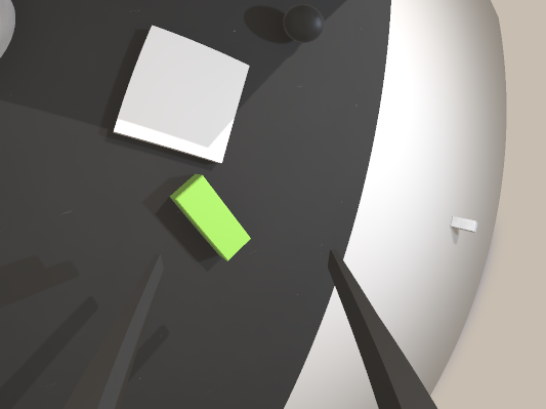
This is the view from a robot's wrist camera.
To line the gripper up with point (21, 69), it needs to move 16.6 centimetres to the left.
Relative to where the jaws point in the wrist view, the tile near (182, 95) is 8.9 centimetres up.
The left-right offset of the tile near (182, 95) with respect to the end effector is 4.8 centimetres to the left.
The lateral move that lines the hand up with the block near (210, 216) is 2.6 centimetres to the left.
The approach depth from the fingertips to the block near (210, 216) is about 6.5 centimetres.
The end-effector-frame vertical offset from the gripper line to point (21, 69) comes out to 12.5 centimetres up.
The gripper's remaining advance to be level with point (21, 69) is 4.4 centimetres.
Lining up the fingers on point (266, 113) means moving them 2.1 centimetres to the right and 7.0 centimetres up.
